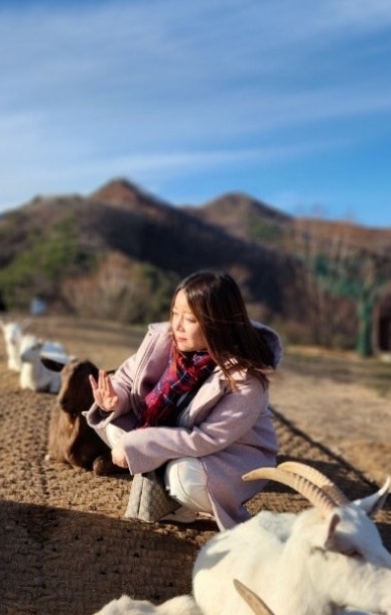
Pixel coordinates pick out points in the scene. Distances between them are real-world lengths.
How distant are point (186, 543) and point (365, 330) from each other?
1599 centimetres

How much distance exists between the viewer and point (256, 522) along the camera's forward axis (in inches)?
146

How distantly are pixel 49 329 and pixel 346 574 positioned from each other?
1361 cm

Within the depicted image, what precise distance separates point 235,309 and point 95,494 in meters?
1.84

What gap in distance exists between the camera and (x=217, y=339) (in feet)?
13.4

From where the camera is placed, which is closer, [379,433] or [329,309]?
[379,433]

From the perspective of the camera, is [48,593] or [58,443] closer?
[48,593]

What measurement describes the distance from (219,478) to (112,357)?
27.1 feet

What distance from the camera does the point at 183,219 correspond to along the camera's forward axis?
1942 inches

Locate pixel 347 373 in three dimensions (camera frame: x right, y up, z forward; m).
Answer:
(2.83, -1.23, 15.31)

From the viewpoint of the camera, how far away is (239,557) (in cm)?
343

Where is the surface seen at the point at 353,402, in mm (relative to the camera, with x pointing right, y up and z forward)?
(2114, -1279, 11015)

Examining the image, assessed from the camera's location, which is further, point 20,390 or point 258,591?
point 20,390

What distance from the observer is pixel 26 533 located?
445cm

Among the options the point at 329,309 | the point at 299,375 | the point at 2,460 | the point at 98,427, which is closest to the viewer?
the point at 98,427

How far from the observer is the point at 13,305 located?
28.3 metres

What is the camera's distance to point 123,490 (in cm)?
532

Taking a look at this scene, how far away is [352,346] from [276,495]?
702 inches

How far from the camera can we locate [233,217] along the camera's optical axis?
219 feet

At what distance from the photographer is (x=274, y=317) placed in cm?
2692

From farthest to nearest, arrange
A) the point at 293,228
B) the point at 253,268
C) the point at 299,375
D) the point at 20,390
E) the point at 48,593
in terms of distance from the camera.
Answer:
the point at 293,228 → the point at 253,268 → the point at 299,375 → the point at 20,390 → the point at 48,593

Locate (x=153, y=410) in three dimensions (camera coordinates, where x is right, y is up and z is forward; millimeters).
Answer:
(-230, -565, 4441)

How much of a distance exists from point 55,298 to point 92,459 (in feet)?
71.8
